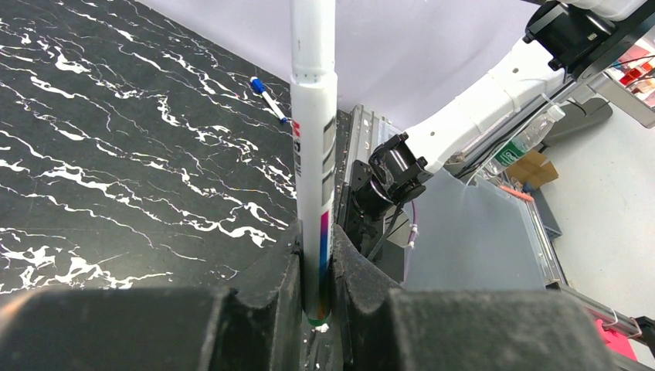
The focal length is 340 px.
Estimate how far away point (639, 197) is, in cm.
199.1
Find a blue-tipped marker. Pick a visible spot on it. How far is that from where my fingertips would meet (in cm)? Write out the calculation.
Where the fingertips would meet: pixel (316, 228), depth ~ 14.9 cm
Blue-tipped marker: pixel (256, 83), depth ~ 62.2 cm
Forward = object depth - fingertip depth = 62.2 - 14.9 = 47.3 cm
Right of the fingertips ~ -12.0 cm
Down from the fingertips ~ -21.5 cm
Straight-line distance = sqrt(forward**2 + right**2 + down**2) = sqrt(47.3**2 + (-12.0)**2 + (-21.5)**2) = 53.3 cm
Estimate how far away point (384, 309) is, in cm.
4.0
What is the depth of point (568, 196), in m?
2.38
